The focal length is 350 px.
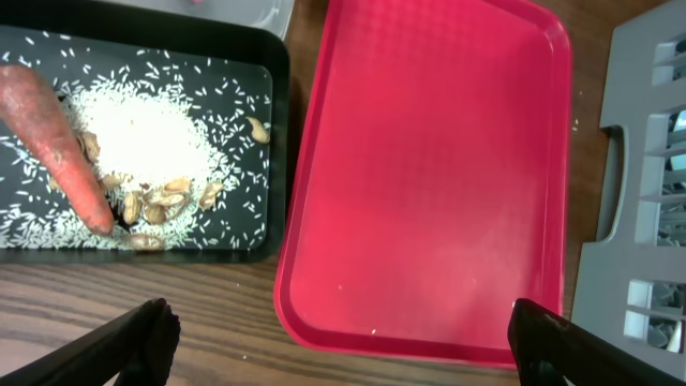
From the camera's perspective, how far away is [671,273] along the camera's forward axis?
1.039 feet

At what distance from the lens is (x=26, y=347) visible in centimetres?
24.2

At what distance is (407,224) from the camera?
33.7cm

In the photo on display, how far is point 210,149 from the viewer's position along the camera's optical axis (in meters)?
0.29

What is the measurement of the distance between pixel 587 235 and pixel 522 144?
136mm

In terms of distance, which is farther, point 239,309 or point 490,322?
point 490,322

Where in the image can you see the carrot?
(54, 139)

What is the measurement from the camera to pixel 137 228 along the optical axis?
0.875 ft

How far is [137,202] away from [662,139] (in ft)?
1.70

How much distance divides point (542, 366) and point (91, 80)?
0.34 m

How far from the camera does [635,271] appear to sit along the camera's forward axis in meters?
0.34

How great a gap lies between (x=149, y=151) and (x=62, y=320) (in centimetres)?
13.7

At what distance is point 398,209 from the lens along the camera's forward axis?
0.34 metres

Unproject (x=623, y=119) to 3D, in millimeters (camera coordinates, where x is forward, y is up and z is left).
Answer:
(409, 89, -333)

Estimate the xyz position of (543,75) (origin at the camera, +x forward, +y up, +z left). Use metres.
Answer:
(0.415, 0.143, -0.241)

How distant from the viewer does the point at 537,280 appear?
0.37 meters

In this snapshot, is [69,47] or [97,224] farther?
[69,47]
